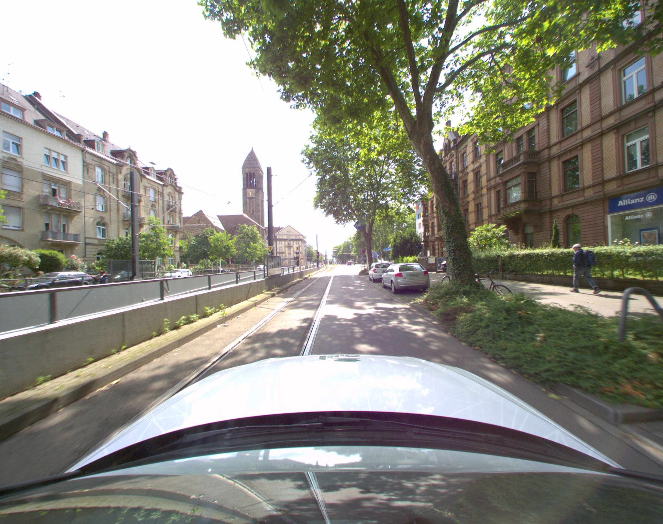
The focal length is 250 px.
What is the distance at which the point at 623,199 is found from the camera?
13.8 m

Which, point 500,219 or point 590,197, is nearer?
point 590,197

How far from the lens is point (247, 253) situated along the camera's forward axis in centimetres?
7444

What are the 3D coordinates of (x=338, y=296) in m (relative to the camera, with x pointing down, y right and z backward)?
(1.58, 0.10, -11.15)

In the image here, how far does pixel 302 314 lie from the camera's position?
23.8ft

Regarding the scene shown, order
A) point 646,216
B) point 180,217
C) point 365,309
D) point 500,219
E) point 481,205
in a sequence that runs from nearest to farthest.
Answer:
point 365,309 → point 646,216 → point 500,219 → point 481,205 → point 180,217

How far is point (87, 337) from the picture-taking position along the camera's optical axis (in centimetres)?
356

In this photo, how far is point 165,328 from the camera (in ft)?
16.8

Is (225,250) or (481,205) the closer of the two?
(481,205)

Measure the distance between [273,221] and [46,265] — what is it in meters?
25.0

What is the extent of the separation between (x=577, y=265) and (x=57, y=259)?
125 feet

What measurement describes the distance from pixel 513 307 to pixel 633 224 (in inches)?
648

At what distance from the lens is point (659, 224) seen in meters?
12.8

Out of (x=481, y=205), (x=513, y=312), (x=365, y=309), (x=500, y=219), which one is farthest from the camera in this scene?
(x=481, y=205)

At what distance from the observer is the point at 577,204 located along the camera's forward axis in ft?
53.9

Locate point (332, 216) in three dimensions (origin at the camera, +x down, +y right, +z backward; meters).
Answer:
(-6.50, -0.51, -36.73)

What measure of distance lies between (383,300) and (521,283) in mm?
7536

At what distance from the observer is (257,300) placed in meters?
9.55

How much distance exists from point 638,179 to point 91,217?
50.0 m

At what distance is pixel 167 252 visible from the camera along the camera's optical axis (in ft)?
95.1

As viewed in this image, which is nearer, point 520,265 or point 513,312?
point 513,312

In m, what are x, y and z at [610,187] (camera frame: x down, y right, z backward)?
(-4.15, 15.97, -14.41)

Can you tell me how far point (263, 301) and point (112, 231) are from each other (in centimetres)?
3686
